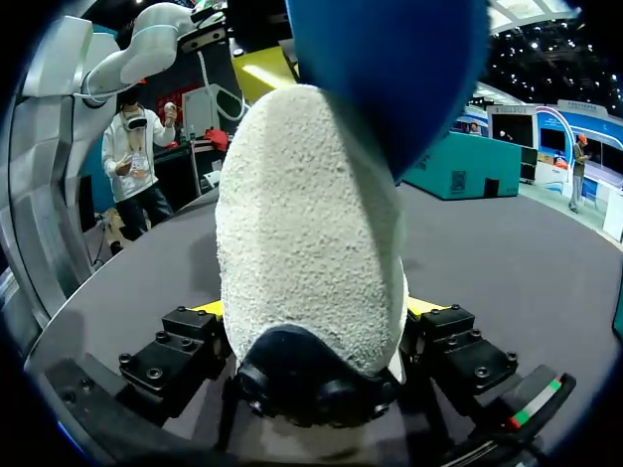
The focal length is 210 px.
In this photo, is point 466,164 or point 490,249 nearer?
point 490,249

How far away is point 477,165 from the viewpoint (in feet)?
1.07

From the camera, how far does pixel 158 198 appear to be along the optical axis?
3.881ft

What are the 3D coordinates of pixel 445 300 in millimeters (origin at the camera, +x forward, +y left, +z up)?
(135, -105, -54)

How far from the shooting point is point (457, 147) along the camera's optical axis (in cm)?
31.3

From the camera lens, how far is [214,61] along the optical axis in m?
3.36

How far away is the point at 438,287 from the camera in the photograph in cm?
15.1

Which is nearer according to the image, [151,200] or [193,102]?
[151,200]

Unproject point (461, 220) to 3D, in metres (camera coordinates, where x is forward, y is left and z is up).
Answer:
(0.270, -0.235, 0.018)

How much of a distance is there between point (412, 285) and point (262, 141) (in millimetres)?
161

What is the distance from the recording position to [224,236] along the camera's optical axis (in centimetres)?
6.2

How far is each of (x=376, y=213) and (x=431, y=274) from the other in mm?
152

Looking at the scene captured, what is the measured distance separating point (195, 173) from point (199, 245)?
1895mm

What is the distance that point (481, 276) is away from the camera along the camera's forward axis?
14.9 cm

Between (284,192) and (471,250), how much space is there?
23.5 cm

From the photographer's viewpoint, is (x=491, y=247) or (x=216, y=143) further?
(x=216, y=143)

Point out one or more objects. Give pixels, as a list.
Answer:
- blue insole [393,63]

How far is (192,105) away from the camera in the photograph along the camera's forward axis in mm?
3748
